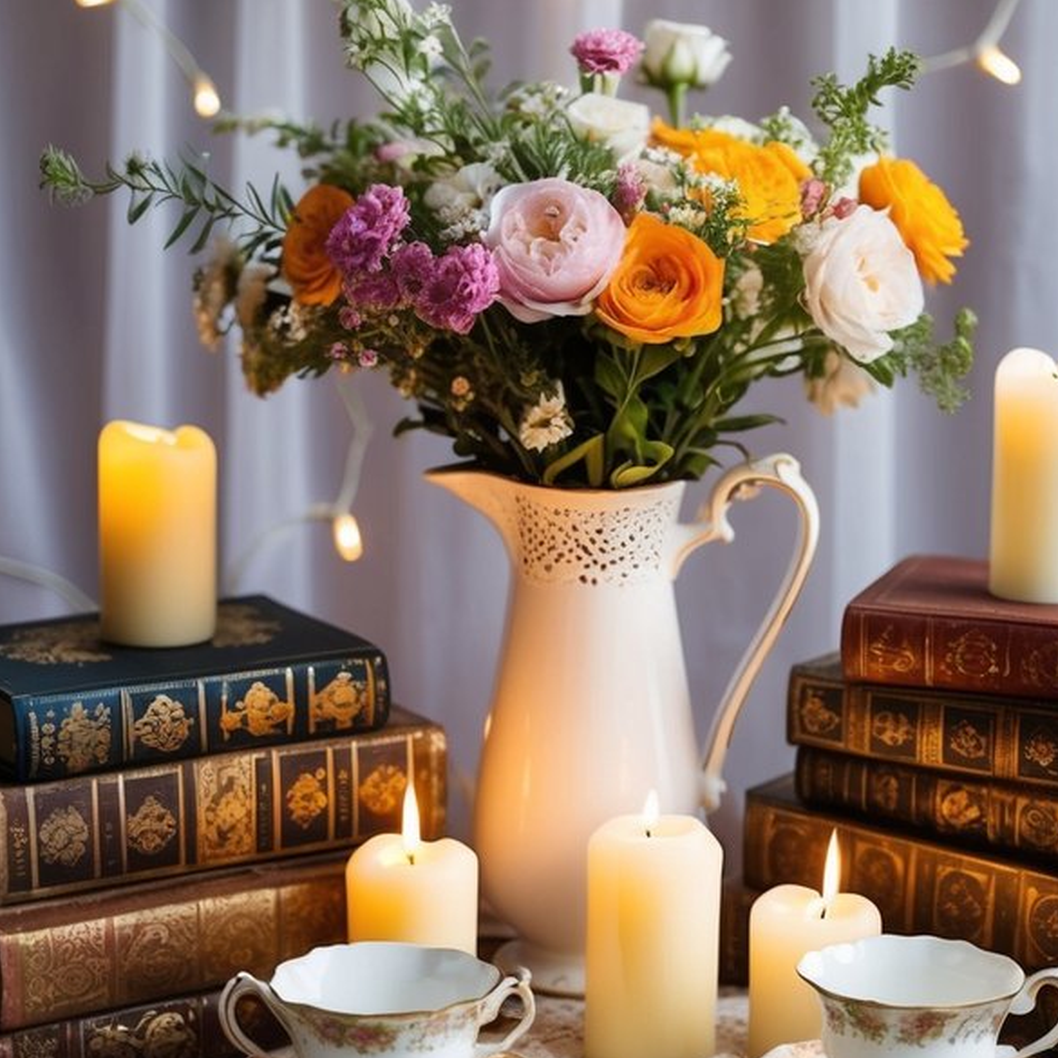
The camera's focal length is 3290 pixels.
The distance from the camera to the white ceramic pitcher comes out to 1.39 m.
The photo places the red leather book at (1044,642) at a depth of 1.35 m.
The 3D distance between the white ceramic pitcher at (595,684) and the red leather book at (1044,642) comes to 0.19 m.
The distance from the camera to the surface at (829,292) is 1.33 m.
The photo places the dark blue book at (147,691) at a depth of 1.34 m.
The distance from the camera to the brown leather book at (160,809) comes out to 1.34 m.
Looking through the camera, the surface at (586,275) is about 1.30 m away.
